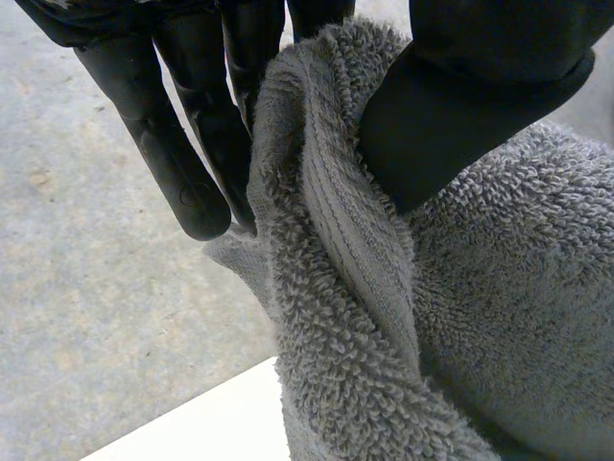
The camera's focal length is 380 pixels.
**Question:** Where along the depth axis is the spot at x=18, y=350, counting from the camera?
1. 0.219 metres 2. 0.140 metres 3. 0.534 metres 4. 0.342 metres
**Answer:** 3.

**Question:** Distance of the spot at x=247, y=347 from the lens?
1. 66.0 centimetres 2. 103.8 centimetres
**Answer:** 1.

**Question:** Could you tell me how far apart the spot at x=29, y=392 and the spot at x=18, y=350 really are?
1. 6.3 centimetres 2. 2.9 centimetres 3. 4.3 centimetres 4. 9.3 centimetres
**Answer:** 1.

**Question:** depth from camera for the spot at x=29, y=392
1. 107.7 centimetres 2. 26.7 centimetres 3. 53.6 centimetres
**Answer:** 3.

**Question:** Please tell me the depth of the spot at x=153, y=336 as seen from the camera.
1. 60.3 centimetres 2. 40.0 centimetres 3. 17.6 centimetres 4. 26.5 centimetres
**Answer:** 1.

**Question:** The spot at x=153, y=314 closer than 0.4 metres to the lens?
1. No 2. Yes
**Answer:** 1.

